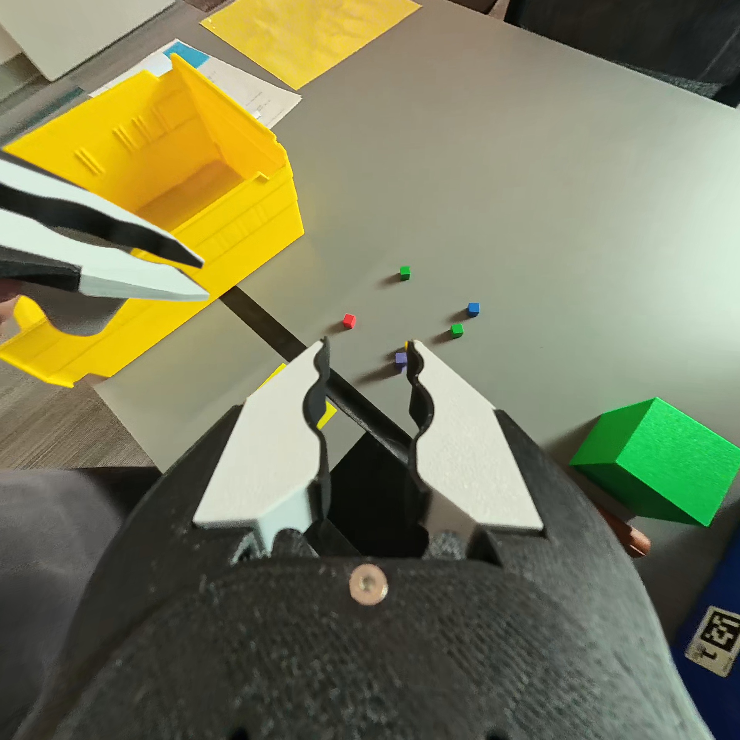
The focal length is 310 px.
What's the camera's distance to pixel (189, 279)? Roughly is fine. roughly 8 inches
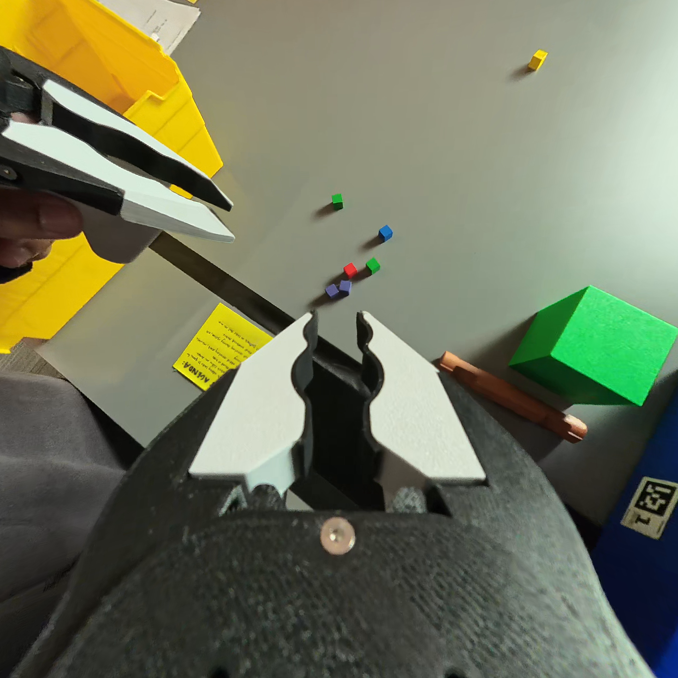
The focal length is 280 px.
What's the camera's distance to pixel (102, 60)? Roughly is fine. roughly 13 inches
